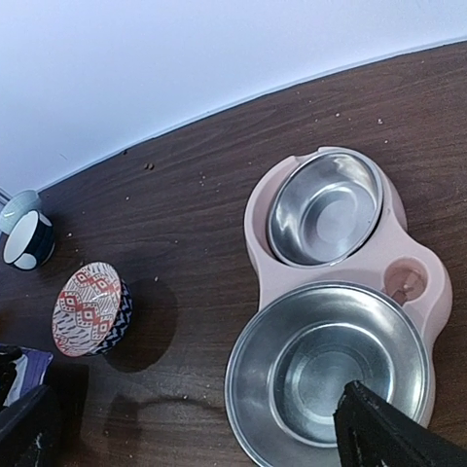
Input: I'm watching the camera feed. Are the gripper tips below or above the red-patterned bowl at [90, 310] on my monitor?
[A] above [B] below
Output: B
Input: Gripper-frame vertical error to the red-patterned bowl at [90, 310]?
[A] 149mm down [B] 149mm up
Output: A
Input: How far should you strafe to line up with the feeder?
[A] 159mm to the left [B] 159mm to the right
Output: B
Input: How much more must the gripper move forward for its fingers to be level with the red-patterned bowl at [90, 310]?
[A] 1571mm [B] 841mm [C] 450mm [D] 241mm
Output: D
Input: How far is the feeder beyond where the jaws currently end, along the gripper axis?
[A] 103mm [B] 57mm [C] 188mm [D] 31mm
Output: A
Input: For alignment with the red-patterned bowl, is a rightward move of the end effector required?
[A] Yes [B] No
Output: B
